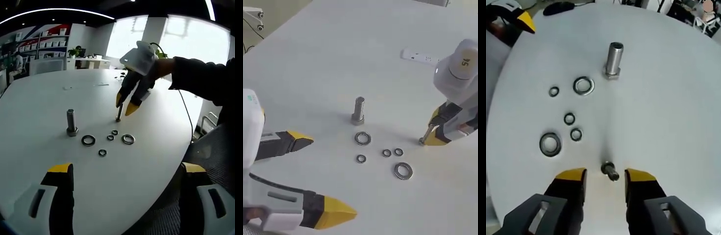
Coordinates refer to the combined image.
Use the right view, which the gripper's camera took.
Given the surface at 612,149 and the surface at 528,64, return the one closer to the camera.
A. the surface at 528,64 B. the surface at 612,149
B.
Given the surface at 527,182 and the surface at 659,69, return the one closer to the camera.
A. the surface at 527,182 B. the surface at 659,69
A.
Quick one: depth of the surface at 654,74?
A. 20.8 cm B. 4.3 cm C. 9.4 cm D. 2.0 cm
A.
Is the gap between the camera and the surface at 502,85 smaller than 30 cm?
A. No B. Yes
B.
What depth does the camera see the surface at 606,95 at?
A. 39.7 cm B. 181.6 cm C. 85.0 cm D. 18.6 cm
D.
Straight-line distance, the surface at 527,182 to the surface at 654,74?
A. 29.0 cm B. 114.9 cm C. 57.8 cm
A.
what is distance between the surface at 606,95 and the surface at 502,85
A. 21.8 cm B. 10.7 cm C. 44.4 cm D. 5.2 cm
A.
